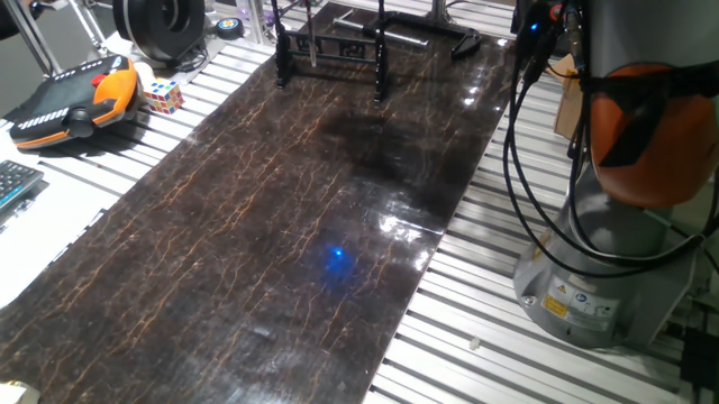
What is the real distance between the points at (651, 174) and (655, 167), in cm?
0.8
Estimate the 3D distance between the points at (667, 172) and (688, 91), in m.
0.074
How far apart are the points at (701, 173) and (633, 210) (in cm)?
6.8
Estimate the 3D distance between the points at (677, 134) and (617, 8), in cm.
12.5
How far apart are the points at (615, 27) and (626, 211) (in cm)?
18.1
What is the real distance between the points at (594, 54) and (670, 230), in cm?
19.5
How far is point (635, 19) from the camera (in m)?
0.454
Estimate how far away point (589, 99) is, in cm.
52.0
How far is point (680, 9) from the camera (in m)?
0.433
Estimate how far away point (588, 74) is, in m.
0.519
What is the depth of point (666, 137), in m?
0.467
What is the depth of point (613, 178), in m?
0.512
